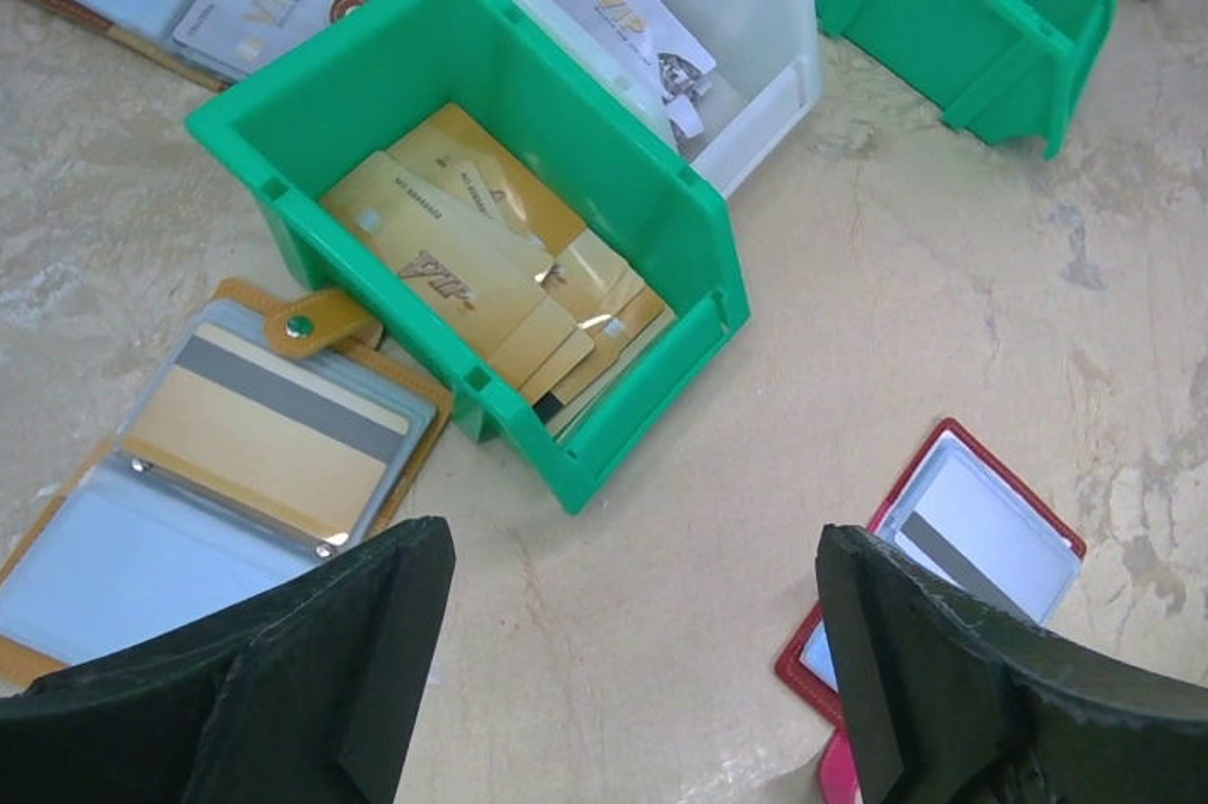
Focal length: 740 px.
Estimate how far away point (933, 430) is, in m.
0.38
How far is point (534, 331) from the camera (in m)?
0.31
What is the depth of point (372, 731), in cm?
11.0
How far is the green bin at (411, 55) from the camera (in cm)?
26.4
